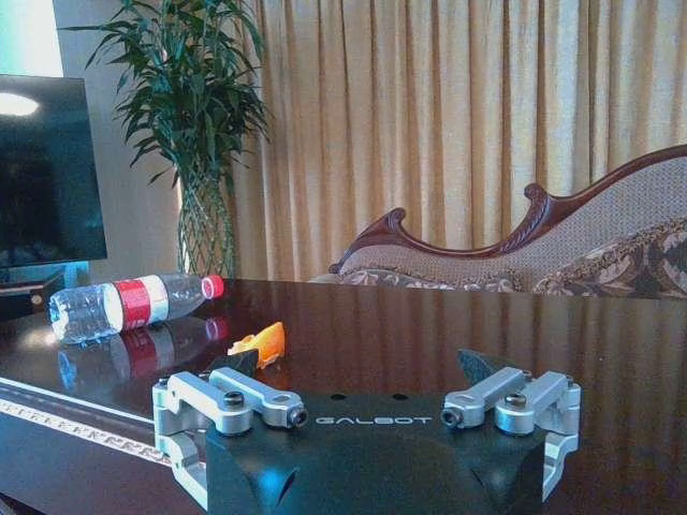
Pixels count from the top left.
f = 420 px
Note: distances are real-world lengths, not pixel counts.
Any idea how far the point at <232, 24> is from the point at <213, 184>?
1.14 meters
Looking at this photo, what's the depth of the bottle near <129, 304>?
0.49 meters
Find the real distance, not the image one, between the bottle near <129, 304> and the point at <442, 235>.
2.05 meters
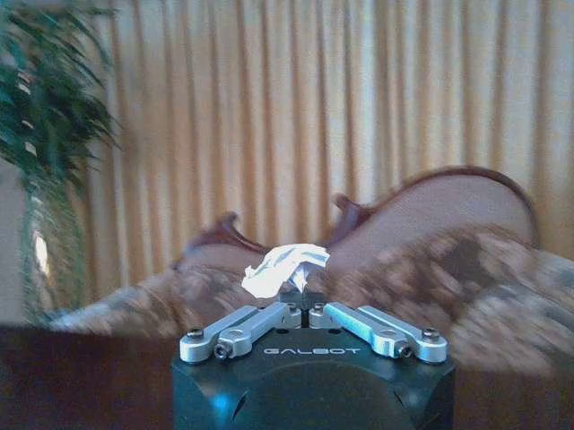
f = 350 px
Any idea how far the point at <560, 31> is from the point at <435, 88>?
0.64 meters
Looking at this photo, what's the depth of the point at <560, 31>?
1.82 meters
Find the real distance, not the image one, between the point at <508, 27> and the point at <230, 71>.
1.59 meters
